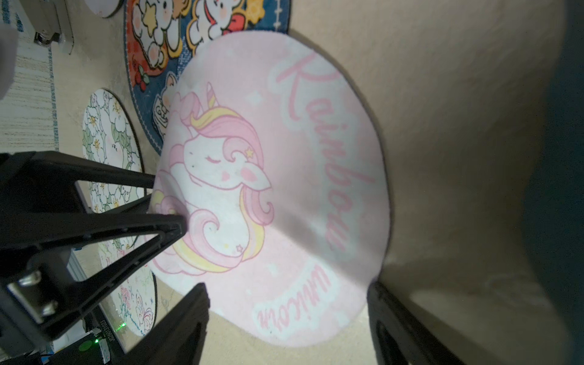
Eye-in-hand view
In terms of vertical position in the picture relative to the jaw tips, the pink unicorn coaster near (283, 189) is further up.
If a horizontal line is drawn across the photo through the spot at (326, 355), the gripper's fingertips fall above it.
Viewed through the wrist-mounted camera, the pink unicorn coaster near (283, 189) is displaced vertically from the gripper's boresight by 34 millimetres up.
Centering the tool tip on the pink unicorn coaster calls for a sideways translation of 3 millimetres to the left.
